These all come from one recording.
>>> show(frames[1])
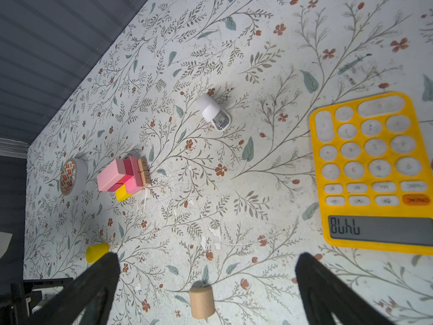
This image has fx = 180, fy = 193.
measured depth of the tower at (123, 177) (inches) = 12
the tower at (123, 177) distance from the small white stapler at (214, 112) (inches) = 8
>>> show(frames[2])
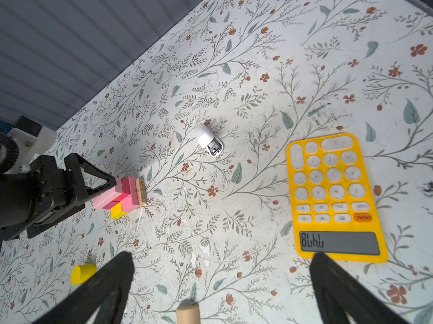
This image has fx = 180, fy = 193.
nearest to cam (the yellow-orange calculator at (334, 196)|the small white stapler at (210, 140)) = yellow-orange calculator
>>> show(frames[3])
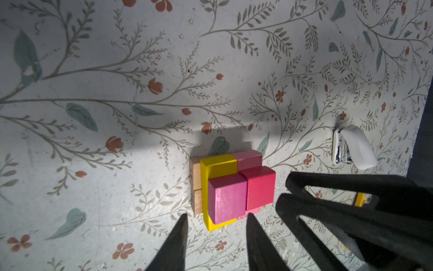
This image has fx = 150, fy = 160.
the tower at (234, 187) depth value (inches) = 5
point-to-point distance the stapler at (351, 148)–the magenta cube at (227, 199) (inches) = 8
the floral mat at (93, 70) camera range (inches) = 4
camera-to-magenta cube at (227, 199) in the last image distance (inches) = 5
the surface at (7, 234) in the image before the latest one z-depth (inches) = 9
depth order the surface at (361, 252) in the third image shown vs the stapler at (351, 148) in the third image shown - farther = stapler at (351, 148) in the third image shown
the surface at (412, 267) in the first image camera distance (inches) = 7
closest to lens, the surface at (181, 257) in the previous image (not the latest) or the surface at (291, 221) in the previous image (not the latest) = surface at (291, 221) in the previous image (not the latest)
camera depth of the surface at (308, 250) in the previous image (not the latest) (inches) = 8
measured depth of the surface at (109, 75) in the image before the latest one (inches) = 24
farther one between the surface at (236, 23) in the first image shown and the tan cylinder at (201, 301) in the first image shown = surface at (236, 23) in the first image shown
